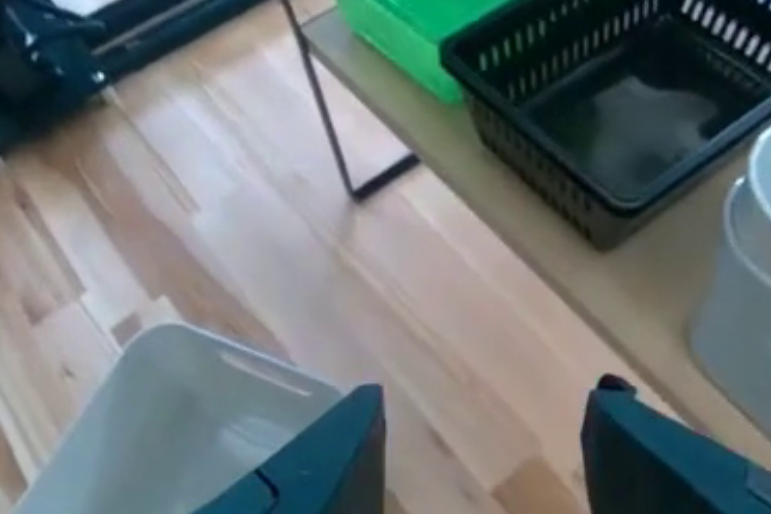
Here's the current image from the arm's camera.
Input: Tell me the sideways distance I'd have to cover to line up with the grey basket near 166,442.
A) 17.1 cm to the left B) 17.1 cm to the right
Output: A) 17.1 cm to the left
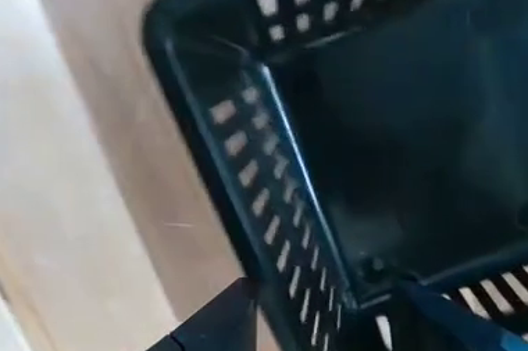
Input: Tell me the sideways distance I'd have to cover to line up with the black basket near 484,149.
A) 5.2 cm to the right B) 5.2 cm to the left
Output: A) 5.2 cm to the right
